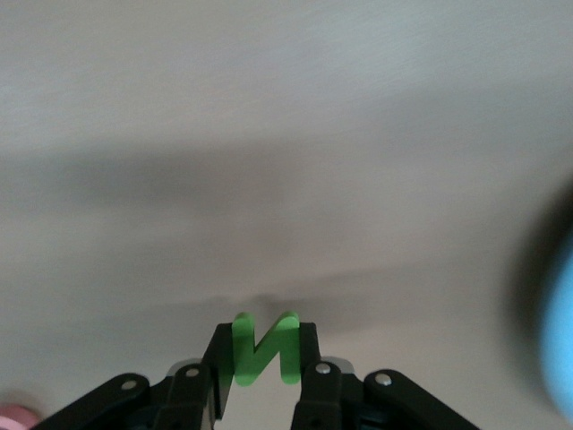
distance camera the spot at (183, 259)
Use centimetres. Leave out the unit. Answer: 17.5
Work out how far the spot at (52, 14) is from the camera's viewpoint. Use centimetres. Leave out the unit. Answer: 14.1
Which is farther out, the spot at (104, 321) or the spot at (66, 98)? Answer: spot at (104, 321)
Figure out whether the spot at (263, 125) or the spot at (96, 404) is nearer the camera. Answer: spot at (96, 404)
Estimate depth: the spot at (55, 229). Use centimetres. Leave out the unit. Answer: 16.8
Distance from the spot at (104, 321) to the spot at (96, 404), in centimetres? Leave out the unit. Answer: 9.4
